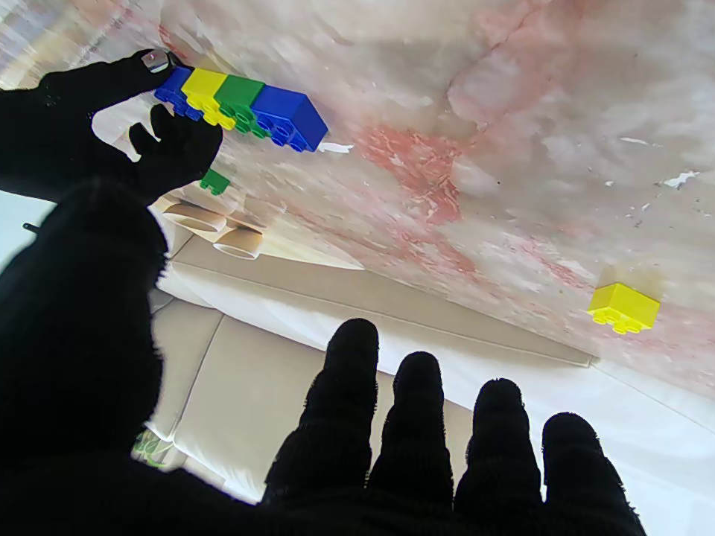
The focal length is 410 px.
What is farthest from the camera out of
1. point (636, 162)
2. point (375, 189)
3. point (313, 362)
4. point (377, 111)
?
point (313, 362)

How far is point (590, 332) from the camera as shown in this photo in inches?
14.90

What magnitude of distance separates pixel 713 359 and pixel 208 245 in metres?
0.800

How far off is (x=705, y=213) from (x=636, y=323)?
0.120 m

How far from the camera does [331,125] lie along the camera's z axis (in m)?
0.254

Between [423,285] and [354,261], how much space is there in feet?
0.360

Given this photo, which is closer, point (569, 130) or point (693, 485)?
point (569, 130)

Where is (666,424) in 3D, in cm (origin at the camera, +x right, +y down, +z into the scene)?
(33.7, 17.1, 41.2)

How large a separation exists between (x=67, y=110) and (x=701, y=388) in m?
0.565

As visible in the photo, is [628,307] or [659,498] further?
[659,498]

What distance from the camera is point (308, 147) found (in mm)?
256

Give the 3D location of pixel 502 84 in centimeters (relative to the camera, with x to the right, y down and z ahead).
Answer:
(5.7, -7.2, 15.6)

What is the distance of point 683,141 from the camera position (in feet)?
0.447

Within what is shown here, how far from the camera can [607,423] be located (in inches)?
17.36

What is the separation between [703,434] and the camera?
15.49 inches

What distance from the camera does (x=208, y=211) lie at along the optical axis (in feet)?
2.536

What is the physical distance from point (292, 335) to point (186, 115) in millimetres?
417

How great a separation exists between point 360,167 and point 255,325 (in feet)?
1.565

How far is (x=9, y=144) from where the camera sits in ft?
0.849

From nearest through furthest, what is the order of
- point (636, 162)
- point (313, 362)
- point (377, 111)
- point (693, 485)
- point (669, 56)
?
point (669, 56) → point (636, 162) → point (377, 111) → point (693, 485) → point (313, 362)

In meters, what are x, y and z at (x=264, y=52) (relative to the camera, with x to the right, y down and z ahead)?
(-0.048, -0.113, 0.218)

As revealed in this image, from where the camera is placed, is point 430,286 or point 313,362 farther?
point 313,362

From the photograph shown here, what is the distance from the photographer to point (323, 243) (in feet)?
1.866
